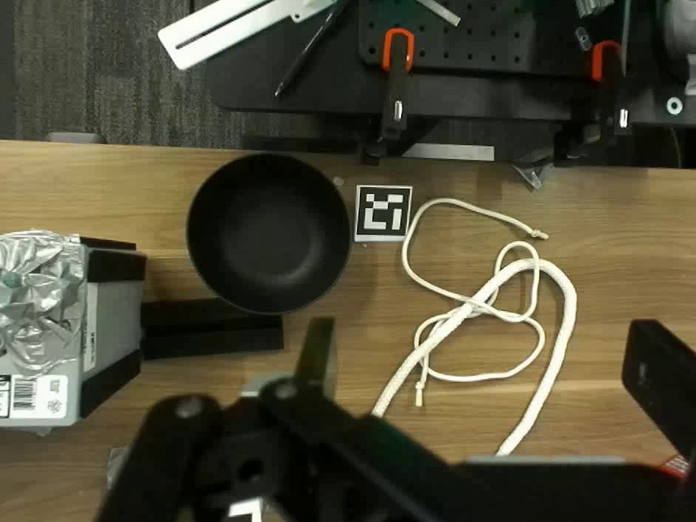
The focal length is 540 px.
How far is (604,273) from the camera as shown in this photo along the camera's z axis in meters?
0.69

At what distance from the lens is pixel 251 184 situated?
617mm

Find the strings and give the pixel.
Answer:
[567, 312]

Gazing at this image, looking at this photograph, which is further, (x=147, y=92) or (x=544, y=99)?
(x=147, y=92)

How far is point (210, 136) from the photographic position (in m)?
1.30

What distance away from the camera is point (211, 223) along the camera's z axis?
60.4cm

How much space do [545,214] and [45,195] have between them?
0.59 m

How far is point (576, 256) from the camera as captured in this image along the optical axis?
685 millimetres

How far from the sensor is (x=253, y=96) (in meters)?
0.52

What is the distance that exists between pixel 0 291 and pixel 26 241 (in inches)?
1.51

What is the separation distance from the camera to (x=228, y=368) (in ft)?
2.09

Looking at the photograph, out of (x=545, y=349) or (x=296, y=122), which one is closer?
(x=545, y=349)

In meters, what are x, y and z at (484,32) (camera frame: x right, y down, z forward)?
(0.138, -0.232, 0.542)

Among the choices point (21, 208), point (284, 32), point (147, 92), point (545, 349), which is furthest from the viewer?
point (147, 92)

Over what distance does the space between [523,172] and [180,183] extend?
0.41 m

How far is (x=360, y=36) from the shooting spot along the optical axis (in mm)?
528

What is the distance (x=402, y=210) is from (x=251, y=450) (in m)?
0.55

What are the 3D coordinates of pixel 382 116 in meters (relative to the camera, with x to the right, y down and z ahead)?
(0.035, -0.145, 0.538)
